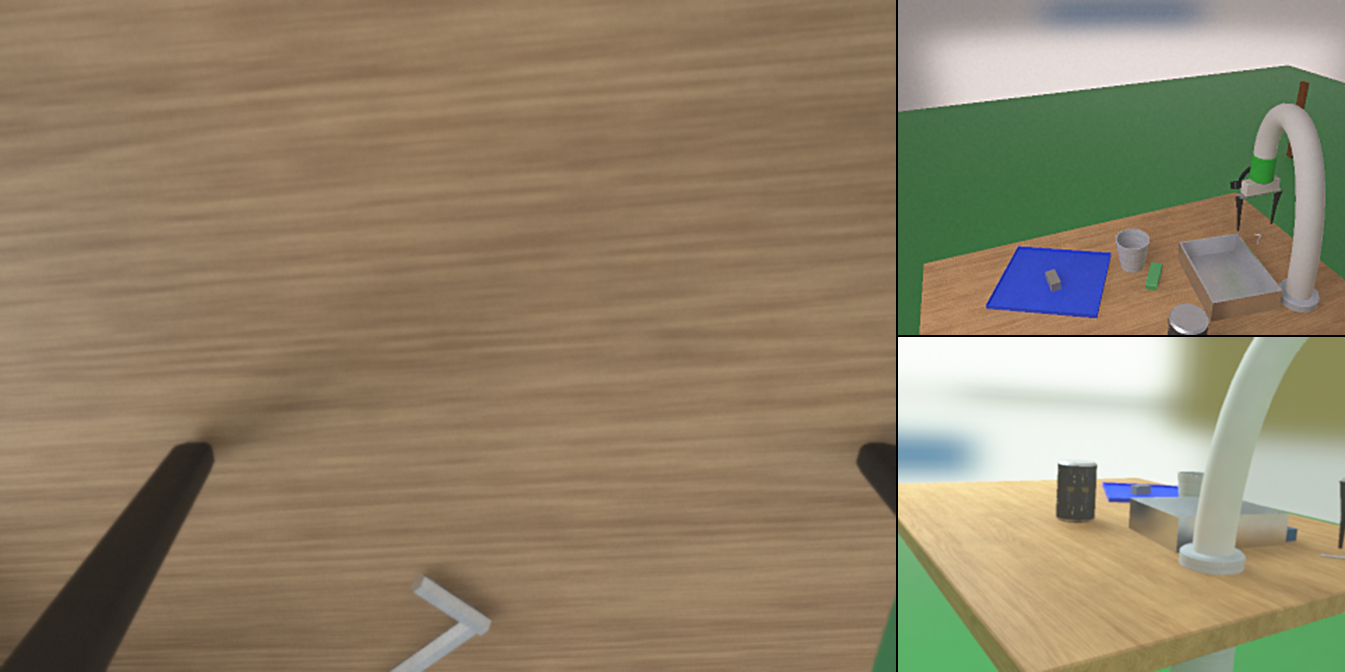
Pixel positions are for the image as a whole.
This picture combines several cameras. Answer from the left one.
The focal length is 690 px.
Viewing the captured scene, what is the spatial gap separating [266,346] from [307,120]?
1.40 inches

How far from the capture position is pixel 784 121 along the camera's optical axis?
0.292ft

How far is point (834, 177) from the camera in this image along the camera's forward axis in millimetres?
92

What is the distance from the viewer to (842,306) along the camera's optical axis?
0.333ft

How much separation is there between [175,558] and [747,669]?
11.6cm

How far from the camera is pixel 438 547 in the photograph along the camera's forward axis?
127mm

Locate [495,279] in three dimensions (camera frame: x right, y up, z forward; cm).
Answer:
(0.7, 0.8, 10.1)

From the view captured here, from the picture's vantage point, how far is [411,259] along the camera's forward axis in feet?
0.326

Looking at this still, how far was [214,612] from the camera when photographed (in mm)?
136

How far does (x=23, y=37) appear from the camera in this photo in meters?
0.086

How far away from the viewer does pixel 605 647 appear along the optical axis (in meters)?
0.139

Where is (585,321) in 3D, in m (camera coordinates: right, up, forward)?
(0.021, 0.002, 0.104)

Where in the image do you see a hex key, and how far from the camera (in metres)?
[452,634], 0.134 metres
